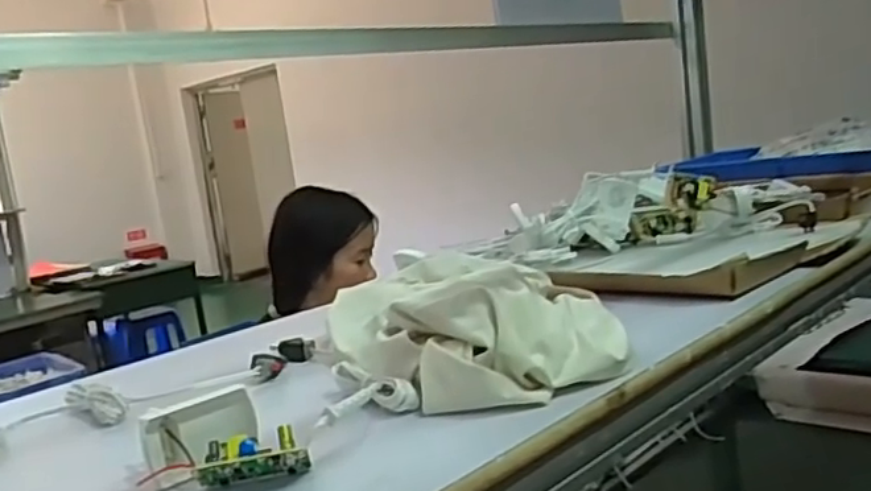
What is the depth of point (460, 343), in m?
0.524
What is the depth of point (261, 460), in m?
0.382
